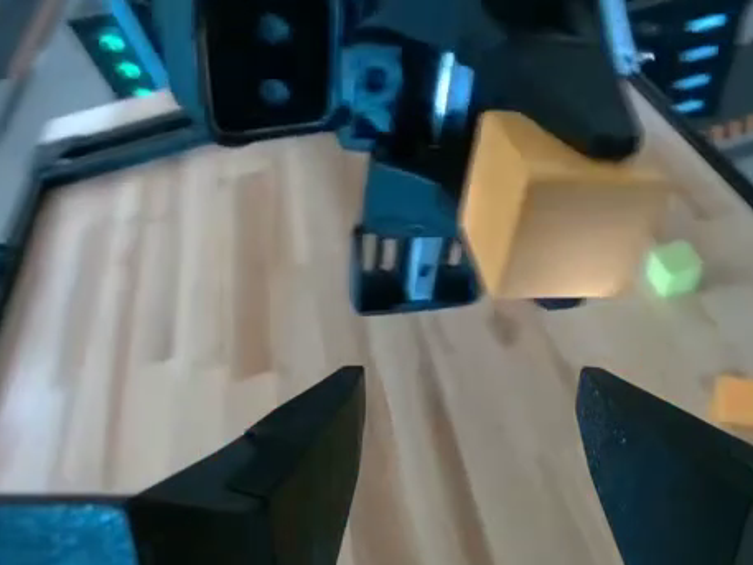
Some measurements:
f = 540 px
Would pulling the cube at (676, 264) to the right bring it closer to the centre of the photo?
No

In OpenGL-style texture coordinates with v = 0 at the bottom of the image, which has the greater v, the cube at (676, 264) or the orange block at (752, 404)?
The cube

